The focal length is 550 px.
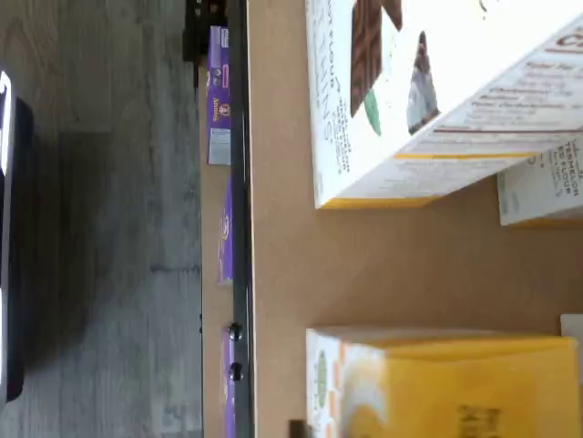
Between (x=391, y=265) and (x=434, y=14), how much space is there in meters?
0.147

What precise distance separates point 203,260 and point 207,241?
0.104 feet

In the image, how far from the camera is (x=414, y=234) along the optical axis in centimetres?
26.3

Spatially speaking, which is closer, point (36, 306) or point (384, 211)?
point (384, 211)

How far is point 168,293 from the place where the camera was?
93.9 cm

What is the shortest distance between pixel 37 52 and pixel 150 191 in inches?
12.10

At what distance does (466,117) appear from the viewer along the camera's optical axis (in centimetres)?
13.2

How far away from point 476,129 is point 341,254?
0.401 feet

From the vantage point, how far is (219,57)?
0.728 metres

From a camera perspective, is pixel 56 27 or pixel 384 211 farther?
pixel 56 27

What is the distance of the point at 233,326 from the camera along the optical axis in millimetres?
289

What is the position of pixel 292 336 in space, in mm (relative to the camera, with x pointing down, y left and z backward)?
(48, 3, -246)

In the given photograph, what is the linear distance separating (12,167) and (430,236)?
59.2cm

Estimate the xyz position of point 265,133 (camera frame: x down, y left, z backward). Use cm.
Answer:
(-4.4, 1.6, -25.6)

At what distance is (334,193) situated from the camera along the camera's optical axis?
223mm

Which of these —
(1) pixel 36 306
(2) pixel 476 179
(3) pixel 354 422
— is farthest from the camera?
(1) pixel 36 306

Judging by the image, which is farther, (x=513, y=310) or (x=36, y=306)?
(x=36, y=306)

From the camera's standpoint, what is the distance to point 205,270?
0.893 metres

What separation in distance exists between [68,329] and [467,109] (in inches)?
35.40

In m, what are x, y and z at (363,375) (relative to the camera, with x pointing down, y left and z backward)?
(0.043, -0.019, -0.161)

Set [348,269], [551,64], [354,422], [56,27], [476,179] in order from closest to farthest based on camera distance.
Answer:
[551,64]
[354,422]
[476,179]
[348,269]
[56,27]

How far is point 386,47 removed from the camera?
0.157 meters

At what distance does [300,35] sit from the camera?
0.876ft
